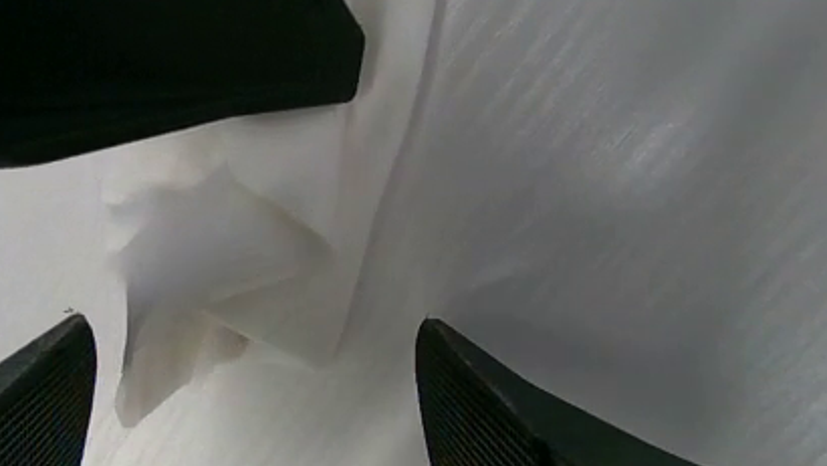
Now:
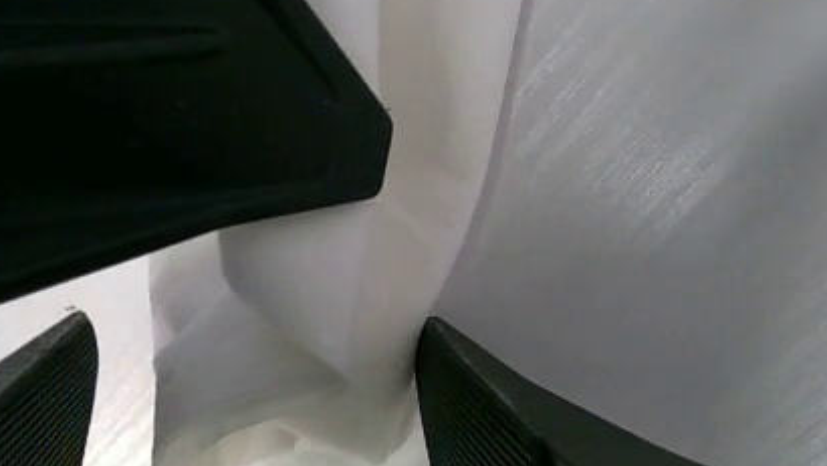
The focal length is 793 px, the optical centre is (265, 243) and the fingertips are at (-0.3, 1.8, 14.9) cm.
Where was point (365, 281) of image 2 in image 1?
[340, 181]
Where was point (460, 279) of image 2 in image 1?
[398, 189]
